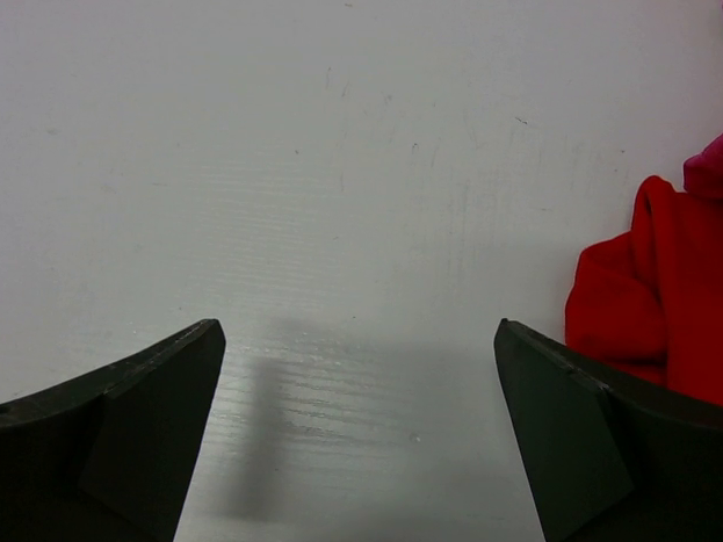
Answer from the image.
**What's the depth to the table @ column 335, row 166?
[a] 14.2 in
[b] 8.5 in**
[b]

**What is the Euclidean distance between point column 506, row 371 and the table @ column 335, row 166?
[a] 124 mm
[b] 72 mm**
[a]

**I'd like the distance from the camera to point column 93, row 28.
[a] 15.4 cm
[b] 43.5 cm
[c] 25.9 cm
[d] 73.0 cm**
[c]

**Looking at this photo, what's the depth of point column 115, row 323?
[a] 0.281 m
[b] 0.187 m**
[b]

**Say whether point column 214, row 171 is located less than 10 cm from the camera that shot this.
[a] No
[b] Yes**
[a]

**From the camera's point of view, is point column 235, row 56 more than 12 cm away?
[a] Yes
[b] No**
[a]

